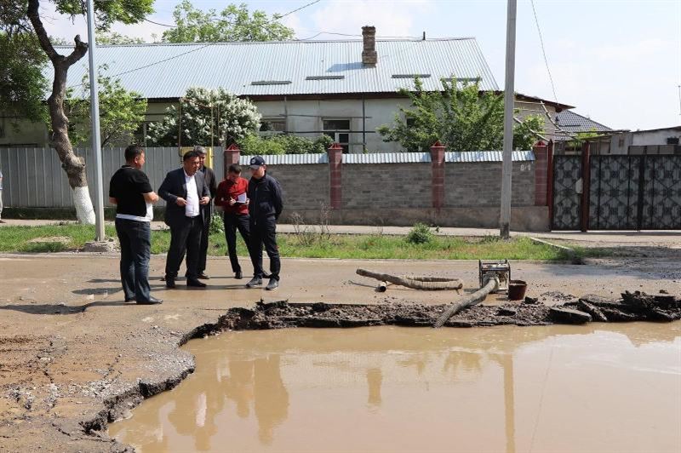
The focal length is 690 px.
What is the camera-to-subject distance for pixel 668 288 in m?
9.01

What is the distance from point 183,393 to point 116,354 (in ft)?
2.96

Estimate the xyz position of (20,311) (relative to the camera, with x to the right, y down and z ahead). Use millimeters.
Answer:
(-3456, 916, 7488)

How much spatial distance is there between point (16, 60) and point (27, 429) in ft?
56.3

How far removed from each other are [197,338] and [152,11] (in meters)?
12.7

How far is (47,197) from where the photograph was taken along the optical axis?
65.7 ft

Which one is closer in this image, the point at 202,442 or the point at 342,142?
the point at 202,442

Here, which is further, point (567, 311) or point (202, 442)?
point (567, 311)

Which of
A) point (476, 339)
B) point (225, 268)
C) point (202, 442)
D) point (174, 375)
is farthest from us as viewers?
point (225, 268)

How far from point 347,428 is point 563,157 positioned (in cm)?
1432

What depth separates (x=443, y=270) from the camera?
10.7m

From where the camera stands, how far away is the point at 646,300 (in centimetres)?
767

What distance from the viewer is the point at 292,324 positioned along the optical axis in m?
7.34

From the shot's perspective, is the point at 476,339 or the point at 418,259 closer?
the point at 476,339

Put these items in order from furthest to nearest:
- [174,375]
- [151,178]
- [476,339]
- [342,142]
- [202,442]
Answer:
[342,142] > [151,178] > [476,339] > [174,375] > [202,442]

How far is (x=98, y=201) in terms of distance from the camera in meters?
12.5

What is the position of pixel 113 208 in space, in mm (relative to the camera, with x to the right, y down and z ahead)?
(-6520, -526, 19906)

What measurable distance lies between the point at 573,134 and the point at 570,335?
20.1 meters

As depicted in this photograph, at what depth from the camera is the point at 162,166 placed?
19.4 m

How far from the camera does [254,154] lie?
1931 centimetres

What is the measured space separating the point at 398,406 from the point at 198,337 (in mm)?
2632

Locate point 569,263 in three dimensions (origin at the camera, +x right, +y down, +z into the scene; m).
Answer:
(3.79, 0.61, 11.49)

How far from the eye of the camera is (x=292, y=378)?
18.5ft
